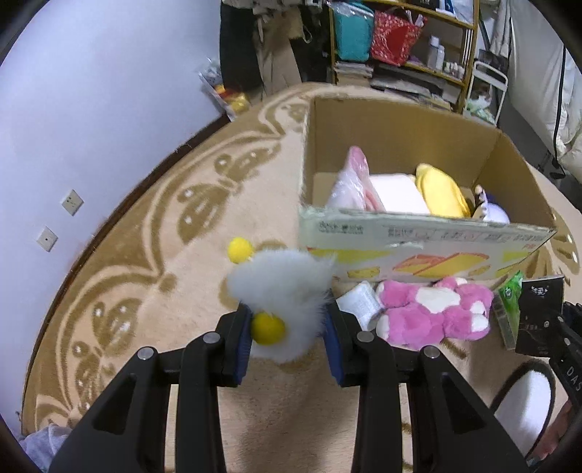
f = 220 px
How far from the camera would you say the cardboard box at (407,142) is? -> 21.0 cm.
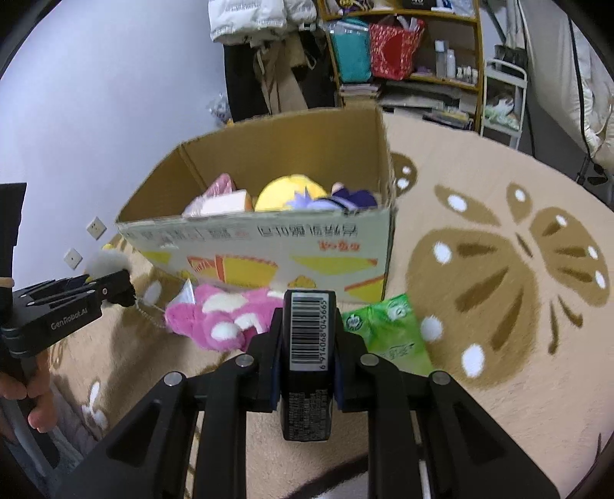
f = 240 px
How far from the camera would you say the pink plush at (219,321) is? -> 15.0 cm.
